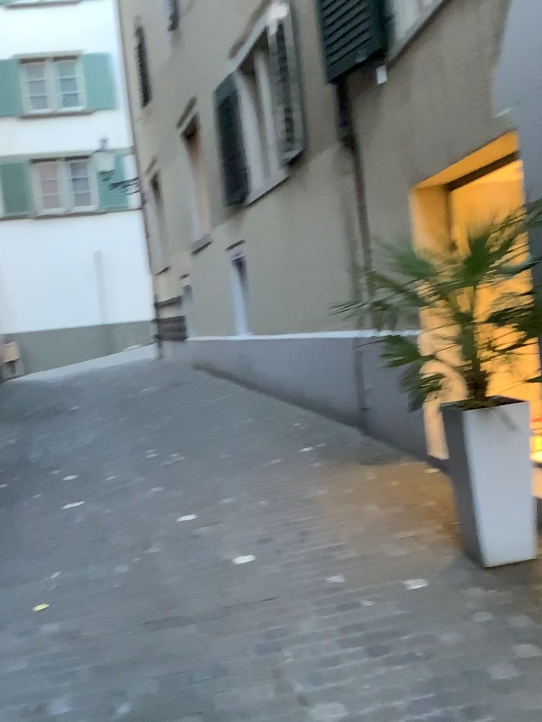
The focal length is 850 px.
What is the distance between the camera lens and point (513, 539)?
12.0 ft

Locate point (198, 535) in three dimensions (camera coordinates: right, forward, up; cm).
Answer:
(-39, 461, -95)

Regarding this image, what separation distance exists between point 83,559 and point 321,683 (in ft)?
6.33

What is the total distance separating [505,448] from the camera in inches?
143

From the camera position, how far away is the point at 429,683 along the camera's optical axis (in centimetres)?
275

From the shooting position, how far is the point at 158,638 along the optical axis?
3.32 m

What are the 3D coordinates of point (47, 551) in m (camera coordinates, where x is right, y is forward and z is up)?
(-1.20, 4.58, -1.02)

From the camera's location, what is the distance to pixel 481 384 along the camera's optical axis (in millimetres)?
3707

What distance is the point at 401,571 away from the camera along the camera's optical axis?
376 cm

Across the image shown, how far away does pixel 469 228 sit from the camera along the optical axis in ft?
13.0

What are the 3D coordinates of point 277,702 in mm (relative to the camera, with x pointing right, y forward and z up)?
(24, 2735, -1105)

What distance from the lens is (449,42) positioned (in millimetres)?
4335

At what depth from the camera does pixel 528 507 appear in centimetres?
371
